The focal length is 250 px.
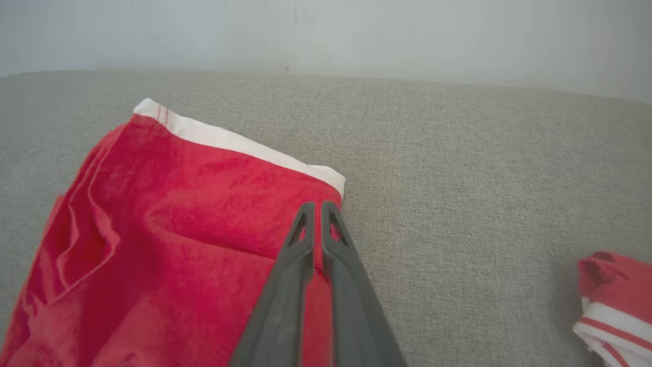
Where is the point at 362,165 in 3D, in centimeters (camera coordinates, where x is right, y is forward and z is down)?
(3.0, 20.8, -3.1)

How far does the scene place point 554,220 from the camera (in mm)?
174

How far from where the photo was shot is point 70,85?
0.332 meters

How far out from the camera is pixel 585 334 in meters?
0.118

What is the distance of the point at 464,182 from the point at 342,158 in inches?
3.90

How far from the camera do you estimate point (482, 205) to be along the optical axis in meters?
0.183

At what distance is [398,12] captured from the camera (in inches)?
13.95

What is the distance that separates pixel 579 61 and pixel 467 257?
0.433m

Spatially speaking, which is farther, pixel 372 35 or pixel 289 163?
pixel 372 35

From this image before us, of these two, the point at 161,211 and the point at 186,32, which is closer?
the point at 161,211

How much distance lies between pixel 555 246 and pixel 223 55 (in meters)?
0.542

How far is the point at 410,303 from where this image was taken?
0.152 meters

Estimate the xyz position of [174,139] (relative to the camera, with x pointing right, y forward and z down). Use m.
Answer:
(-0.101, 0.164, -0.042)

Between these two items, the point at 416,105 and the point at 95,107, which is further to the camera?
the point at 95,107

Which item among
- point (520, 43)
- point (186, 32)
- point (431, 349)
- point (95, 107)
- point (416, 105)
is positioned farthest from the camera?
point (186, 32)

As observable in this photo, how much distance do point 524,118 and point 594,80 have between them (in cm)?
30.2

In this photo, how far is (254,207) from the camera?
0.523ft

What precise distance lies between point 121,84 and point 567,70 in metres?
0.648

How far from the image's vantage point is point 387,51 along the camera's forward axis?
40.2cm

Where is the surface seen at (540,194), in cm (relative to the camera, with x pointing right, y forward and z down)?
(16.4, 18.6, -0.6)

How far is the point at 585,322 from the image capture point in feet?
0.388

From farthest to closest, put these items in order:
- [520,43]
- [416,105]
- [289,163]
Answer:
1. [520,43]
2. [416,105]
3. [289,163]

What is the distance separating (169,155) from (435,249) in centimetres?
18.7
